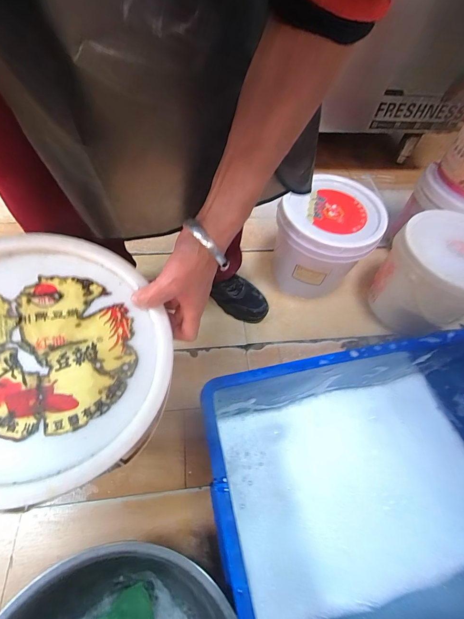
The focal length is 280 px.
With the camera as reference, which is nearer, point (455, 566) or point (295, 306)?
point (455, 566)

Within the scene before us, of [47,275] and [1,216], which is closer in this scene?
[47,275]

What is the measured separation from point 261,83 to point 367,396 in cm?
58.9

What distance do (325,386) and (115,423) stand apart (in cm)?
42.9

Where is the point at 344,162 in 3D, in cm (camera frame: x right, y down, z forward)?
(47.9, -62.4, 121.1)

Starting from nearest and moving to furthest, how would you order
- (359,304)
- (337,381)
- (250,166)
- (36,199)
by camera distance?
(250,166) → (36,199) → (337,381) → (359,304)

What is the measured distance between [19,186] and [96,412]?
1.113ft

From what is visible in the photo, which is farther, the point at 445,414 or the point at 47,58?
the point at 445,414

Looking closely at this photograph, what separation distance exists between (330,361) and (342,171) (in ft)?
3.419

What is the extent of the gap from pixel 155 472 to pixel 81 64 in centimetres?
65.8

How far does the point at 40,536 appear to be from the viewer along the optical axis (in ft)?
1.626

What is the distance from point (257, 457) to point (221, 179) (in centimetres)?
48.8

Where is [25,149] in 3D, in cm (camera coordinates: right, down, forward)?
(-27.4, -21.1, 37.5)

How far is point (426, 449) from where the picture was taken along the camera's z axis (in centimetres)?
55.0

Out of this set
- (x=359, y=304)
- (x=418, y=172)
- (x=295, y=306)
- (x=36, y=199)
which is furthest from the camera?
(x=418, y=172)

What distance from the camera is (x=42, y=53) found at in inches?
11.15

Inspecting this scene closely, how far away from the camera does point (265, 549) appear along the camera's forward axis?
466 millimetres

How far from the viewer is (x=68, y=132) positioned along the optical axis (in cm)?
31.6

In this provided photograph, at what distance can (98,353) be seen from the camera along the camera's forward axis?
282 millimetres

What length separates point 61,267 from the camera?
29.5cm

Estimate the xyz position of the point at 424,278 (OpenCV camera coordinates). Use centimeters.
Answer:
(41.5, -6.6, 61.2)

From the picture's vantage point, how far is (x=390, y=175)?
3.872ft

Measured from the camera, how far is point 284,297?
79.5 cm
